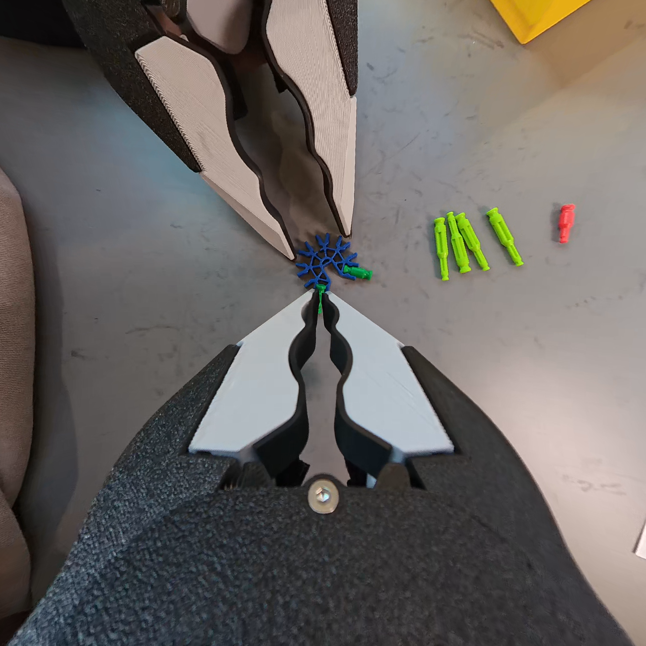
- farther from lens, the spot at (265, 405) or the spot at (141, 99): The spot at (141, 99)
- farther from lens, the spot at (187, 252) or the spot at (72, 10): The spot at (187, 252)
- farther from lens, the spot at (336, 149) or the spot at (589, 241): The spot at (589, 241)
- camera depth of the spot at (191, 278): 0.173 metres
